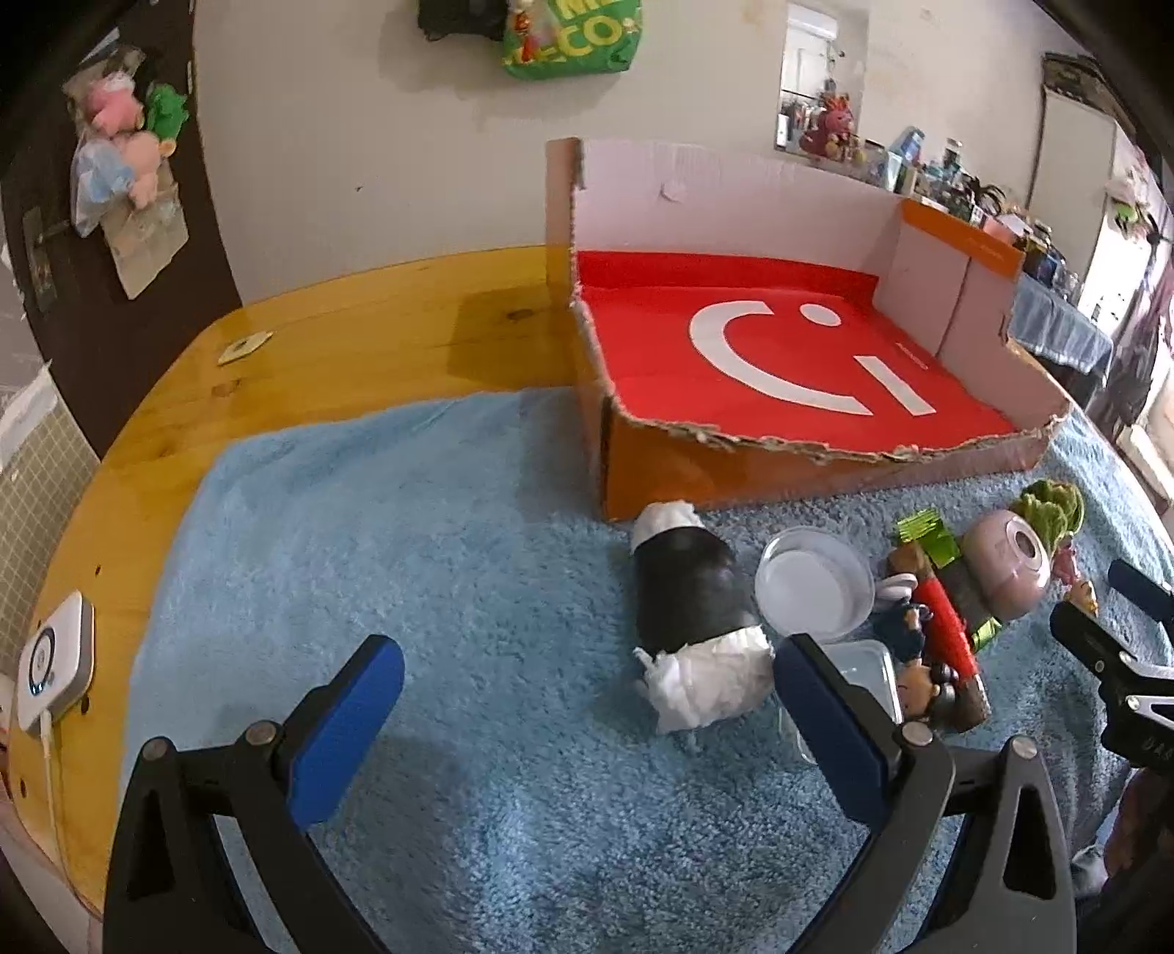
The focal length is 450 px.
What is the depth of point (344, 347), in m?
0.256
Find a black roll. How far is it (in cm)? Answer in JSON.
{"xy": [690, 594], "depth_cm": 11.6}
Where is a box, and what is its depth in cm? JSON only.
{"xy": [789, 329], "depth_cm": 25.3}
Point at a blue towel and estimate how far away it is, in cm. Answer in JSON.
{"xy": [515, 809], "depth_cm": 9.5}
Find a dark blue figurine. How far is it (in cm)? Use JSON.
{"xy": [899, 627], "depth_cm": 11.2}
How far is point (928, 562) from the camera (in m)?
0.127
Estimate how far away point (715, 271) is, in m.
0.276
